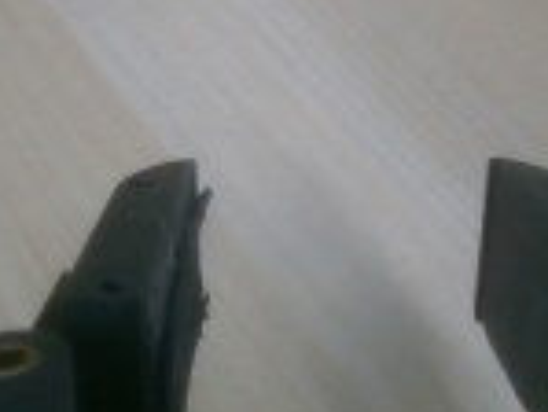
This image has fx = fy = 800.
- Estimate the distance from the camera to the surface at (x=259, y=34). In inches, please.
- 6.3 inches.
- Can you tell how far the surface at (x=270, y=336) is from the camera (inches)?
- I'd estimate 5.4 inches.
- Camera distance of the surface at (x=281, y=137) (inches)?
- It's about 5.9 inches away.
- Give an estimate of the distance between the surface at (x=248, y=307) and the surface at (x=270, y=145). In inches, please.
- Roughly 1.2 inches.
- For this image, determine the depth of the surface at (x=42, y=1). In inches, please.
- 6.5 inches or so.
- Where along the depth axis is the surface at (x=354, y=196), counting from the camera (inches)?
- Around 5.7 inches.
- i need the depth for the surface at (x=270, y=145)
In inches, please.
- The camera is 5.9 inches from the surface at (x=270, y=145).
